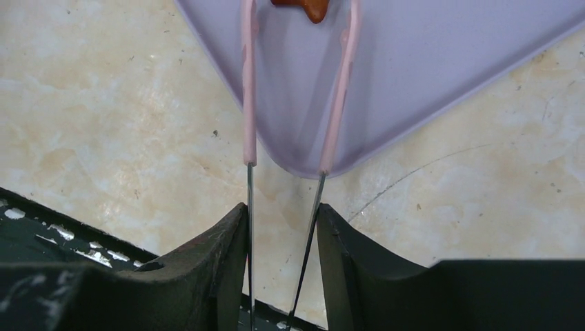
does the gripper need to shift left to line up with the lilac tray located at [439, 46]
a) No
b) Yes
a
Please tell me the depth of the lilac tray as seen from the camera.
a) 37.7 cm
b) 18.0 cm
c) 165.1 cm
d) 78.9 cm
b
